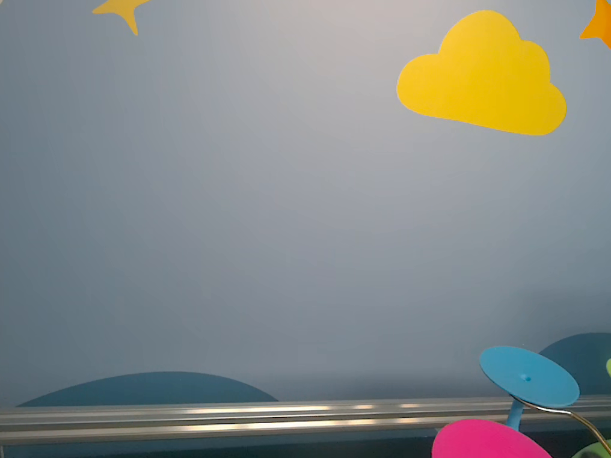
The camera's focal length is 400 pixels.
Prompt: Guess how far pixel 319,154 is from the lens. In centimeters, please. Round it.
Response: Around 51 centimeters.

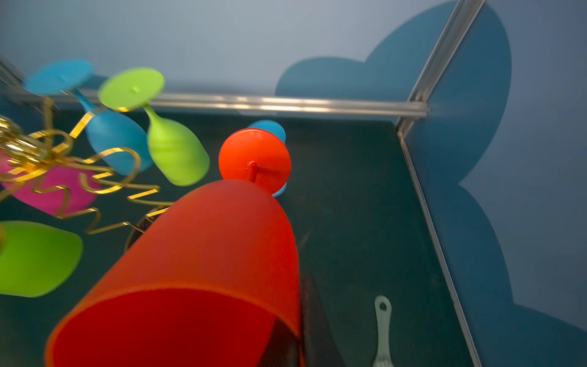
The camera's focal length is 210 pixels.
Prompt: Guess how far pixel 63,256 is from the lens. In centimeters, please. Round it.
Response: Around 29 centimeters.

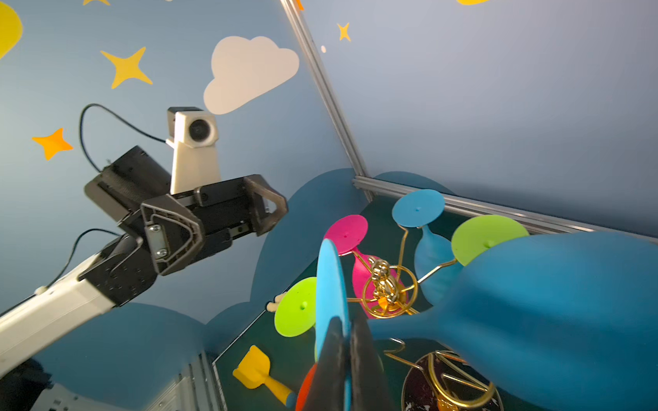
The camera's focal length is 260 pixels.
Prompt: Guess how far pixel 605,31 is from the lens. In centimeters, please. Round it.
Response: Around 32 centimeters.

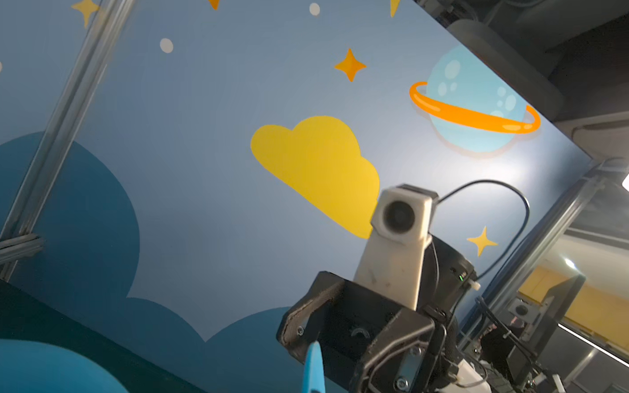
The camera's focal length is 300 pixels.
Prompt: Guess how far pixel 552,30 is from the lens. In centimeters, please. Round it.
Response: Around 247 centimeters.

